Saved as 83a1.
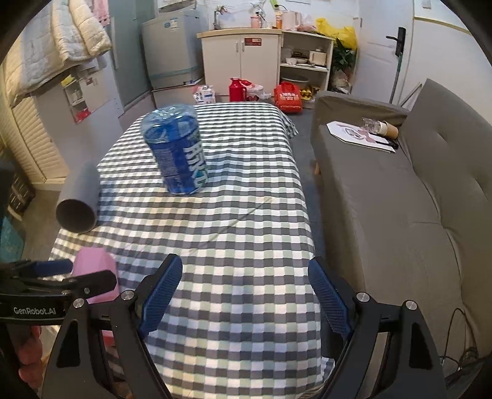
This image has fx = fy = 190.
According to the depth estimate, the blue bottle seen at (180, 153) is 20.0 cm from the camera.
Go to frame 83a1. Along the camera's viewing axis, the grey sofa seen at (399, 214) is 46.8 cm out.
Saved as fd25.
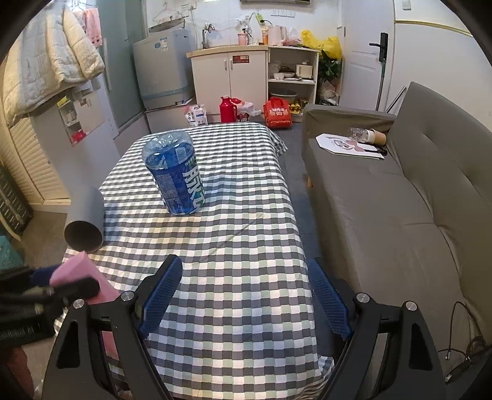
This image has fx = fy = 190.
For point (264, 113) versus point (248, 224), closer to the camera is point (248, 224).
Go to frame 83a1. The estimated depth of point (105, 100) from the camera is 97.0 cm.
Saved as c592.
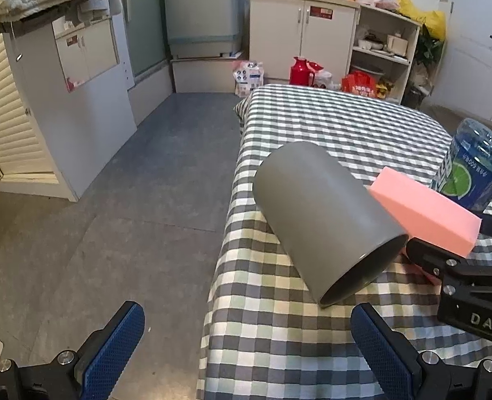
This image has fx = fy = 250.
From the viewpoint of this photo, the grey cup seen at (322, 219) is 13.3 cm away.
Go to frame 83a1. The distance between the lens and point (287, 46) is 134.8 cm.
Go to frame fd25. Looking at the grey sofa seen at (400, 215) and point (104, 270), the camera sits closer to point (104, 270).
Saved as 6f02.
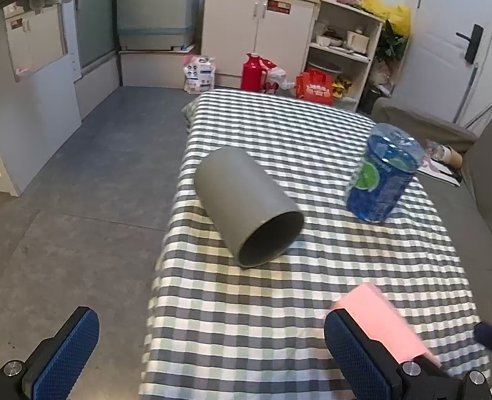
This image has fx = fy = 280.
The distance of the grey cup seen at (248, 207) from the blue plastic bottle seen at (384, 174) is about 16.7 cm.
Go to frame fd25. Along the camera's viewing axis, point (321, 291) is 9.0 cm out.
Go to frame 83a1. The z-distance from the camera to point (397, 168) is 61.3 cm.
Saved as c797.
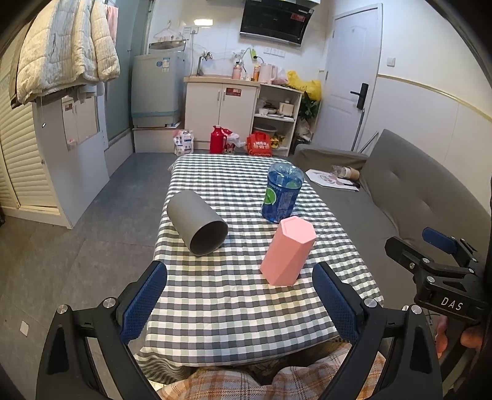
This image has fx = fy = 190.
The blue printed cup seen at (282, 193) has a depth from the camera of 34.4 cm.
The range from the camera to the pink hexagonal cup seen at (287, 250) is 23.6 cm.
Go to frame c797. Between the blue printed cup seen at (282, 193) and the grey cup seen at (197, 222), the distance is 16.7 cm.
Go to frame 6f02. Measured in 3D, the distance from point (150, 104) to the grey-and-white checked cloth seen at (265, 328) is 165.5 cm.
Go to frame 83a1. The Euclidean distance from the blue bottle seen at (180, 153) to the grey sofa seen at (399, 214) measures 64.0 cm.
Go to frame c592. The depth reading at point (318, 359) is 13.1 cm.
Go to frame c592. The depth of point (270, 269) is 17.8 cm.
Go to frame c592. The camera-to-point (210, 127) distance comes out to 137.5 cm.
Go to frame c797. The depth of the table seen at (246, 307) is 24.1 cm.
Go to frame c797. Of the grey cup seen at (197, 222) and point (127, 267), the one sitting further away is point (127, 267).
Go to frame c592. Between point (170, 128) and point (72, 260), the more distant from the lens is point (170, 128).
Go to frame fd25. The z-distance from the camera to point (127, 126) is 143.5 cm.
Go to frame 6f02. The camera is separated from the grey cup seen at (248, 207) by 21.8 cm.
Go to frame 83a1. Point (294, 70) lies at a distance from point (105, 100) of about 175.8 cm.
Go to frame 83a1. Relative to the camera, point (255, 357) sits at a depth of 12.9 cm.
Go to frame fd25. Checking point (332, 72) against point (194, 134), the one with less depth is point (194, 134).
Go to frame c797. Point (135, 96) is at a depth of 143.6 cm.
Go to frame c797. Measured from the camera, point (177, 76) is 145.7 cm away.
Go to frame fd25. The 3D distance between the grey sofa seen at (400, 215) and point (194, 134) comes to 72.0 cm.
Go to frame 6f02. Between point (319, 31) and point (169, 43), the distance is 107.5 cm.
